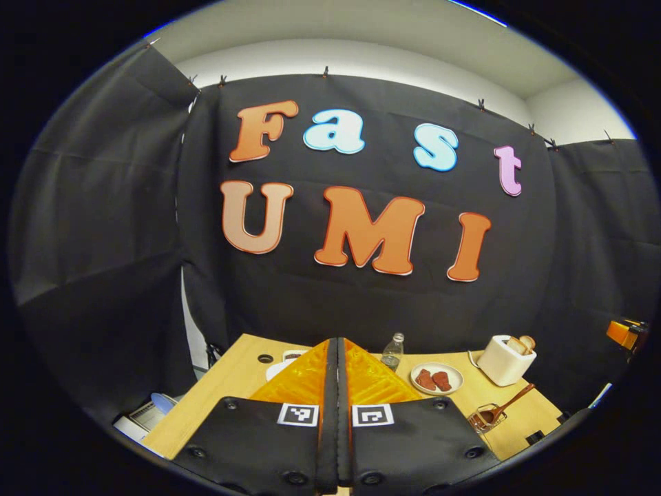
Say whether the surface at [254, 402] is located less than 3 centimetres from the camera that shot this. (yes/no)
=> No.
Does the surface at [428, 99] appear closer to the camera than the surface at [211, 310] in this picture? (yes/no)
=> Yes.
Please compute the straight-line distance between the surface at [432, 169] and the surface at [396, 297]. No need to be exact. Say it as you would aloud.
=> Fifty-seven centimetres.
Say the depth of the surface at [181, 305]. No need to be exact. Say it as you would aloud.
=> Eighty-seven centimetres.
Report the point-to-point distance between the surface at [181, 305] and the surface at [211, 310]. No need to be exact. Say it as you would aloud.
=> Sixteen centimetres.
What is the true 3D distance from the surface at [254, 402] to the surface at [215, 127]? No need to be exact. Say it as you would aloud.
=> One hundred twelve centimetres.
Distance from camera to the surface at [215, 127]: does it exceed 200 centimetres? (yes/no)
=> No.
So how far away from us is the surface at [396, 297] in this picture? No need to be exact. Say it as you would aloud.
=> Eighty centimetres.
